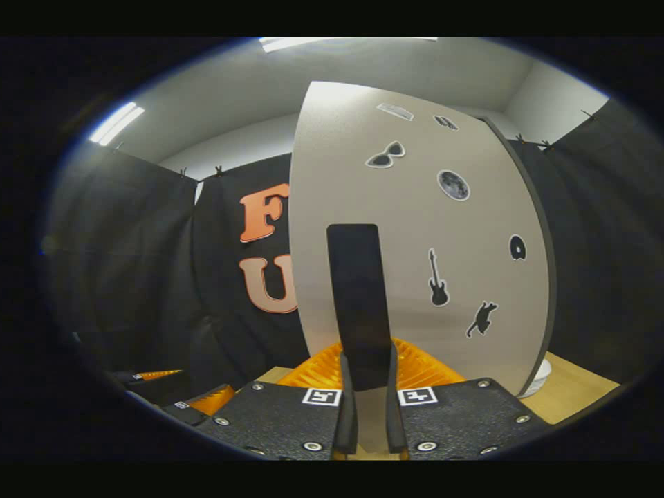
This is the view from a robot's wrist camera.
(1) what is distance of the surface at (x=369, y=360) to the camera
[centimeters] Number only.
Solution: 13.3
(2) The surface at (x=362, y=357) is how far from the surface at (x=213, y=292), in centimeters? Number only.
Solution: 75.4
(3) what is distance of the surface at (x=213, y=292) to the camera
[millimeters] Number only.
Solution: 719
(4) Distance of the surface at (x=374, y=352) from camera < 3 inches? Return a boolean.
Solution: false
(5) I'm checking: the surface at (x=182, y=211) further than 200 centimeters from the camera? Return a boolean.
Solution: false
